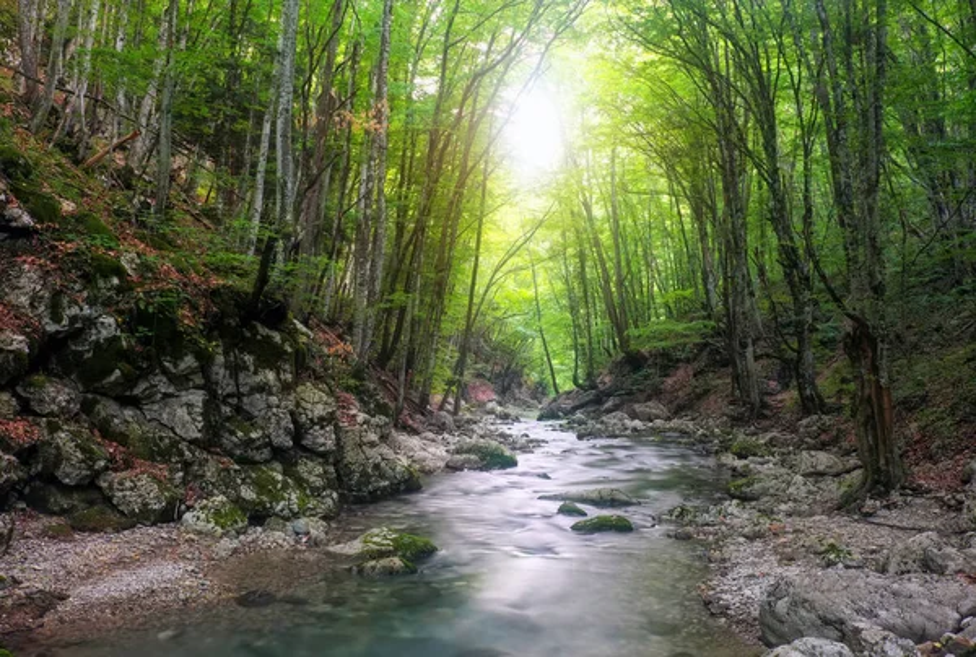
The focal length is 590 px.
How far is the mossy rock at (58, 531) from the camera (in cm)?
572.7
